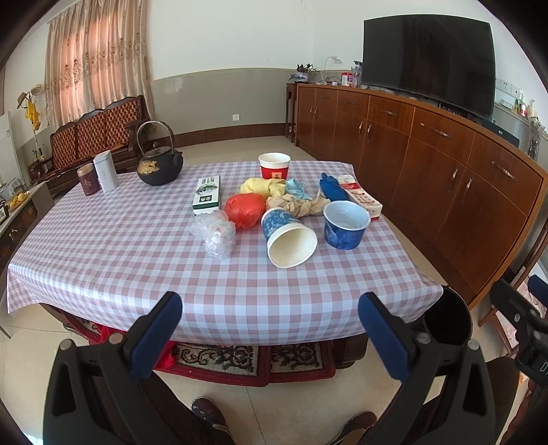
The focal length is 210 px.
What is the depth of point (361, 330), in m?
0.311
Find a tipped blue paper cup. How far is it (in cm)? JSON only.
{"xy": [289, 236], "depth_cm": 30.0}
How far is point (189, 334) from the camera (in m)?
0.286
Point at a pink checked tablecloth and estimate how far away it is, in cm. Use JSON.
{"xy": [137, 260], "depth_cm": 31.8}
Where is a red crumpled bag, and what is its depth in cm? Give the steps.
Position in the image: (245, 210)
Opposite edges: (244, 193), (246, 228)
Apparent size = √((246 - 244)² + (228 - 193)²) = 35 px
Real size ≈ 6.4 cm
Depth = focal length × real size / apparent size = 210 × 6.4 / 35 = 38.4 cm
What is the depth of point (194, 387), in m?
0.496
